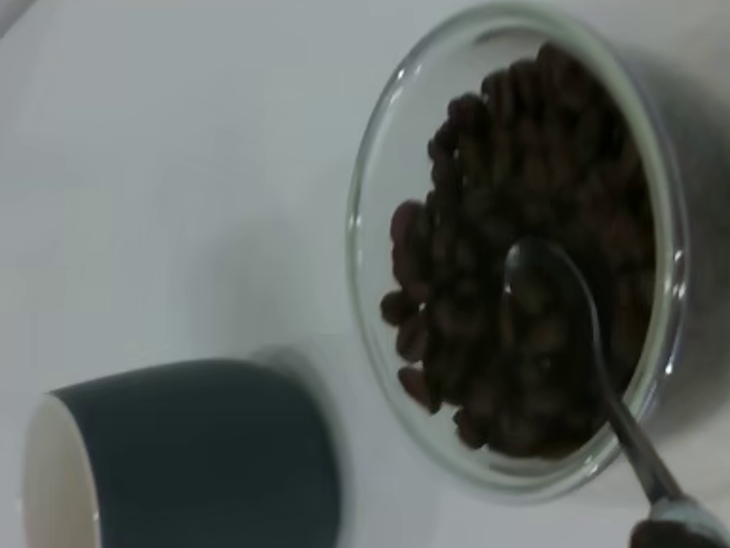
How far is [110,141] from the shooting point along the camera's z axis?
21.62 inches

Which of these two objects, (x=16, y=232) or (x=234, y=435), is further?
(x=16, y=232)

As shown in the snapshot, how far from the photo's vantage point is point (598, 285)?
0.655 feet

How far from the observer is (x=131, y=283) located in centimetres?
53.4

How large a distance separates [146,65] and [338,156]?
16.3cm

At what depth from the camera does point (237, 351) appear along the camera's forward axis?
0.449 m

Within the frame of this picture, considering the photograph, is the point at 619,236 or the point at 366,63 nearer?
the point at 619,236

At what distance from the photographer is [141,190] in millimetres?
521

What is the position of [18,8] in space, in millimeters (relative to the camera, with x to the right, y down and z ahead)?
(-196, -150, 647)

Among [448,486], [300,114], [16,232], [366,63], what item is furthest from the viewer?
[16,232]

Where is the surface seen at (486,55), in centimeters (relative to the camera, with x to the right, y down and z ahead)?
(2.3, -4.1, 22.1)

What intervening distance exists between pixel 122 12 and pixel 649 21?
320mm

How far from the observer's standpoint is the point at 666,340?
0.178 metres

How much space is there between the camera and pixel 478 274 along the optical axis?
22.5 cm

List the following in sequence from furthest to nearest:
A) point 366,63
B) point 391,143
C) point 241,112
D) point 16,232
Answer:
point 16,232 → point 241,112 → point 366,63 → point 391,143

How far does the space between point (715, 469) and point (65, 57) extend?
1.428ft

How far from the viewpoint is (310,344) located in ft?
1.331

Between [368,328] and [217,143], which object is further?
[217,143]

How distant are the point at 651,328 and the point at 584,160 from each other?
3.7 centimetres

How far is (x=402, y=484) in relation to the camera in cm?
36.3

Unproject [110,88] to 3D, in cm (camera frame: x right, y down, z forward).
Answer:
(-12.1, -8.9, 54.8)

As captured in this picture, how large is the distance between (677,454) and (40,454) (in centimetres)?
21.9
